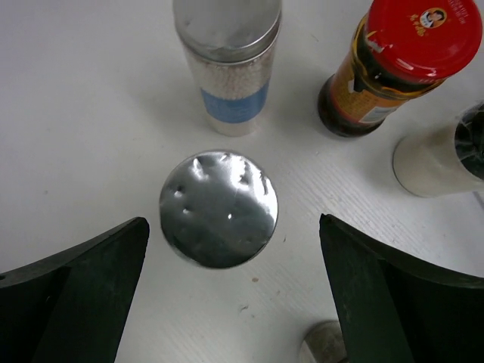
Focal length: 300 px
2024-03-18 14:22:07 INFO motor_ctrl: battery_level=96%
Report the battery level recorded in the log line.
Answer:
96%
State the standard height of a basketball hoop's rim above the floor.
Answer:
A standard basketball rim is 10 feet, or about 3.05 metres, above the floor.
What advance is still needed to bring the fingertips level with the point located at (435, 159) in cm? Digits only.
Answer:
8.0
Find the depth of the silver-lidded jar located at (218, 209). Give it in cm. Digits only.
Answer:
13.8
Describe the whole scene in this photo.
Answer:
Several jars and other containers stand on a pale, plain surface, seen from above. One has a shiny silver top near the middle, and another has a red lid with a small picture on it. Two dark gripper fingers reach in from the lower left and lower right.
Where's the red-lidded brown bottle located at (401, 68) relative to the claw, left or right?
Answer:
right
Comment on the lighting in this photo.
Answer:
The lighting is soft and rather dim, with bright reflections on the shiny metal lid near the middle.
